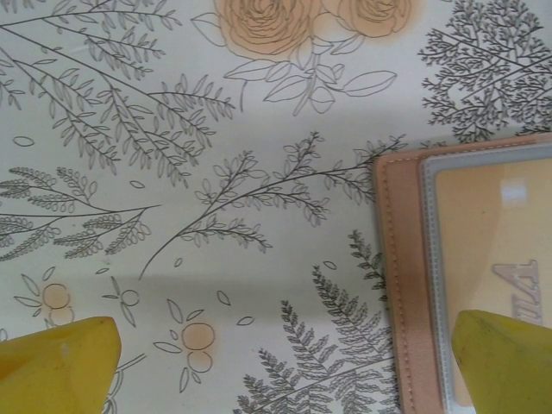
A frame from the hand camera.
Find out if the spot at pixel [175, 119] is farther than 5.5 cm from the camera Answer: Yep.
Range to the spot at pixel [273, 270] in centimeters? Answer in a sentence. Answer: The spot at pixel [273, 270] is at a depth of 12.9 cm.
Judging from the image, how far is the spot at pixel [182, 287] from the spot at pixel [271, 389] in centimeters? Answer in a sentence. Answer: The estimated distance from the spot at pixel [271, 389] to the spot at pixel [182, 287] is 5.3 cm.
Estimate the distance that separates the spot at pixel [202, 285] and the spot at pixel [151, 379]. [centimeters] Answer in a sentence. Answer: The spot at pixel [202, 285] and the spot at pixel [151, 379] sit about 4.3 cm from each other.
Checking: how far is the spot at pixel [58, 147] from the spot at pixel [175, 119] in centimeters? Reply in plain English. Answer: Straight-line distance, the spot at pixel [58, 147] to the spot at pixel [175, 119]: 4.7 cm.
